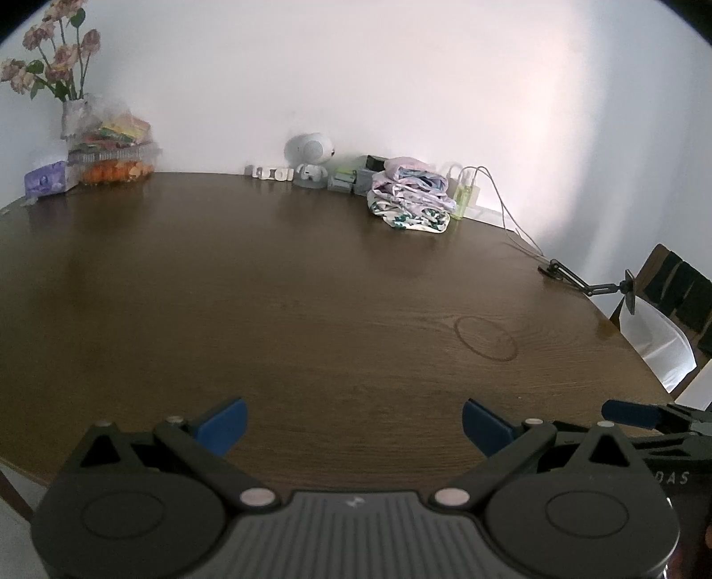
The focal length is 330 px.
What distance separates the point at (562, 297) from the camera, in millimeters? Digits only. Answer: 512
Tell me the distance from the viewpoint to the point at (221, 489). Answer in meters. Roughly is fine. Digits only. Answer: 0.06
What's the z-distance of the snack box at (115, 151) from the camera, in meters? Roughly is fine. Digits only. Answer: 0.55
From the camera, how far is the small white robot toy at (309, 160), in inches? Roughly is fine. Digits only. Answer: 28
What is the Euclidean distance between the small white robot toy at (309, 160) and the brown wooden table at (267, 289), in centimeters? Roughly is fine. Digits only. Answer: 51
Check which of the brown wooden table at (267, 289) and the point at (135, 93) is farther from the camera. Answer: point at (135, 93)
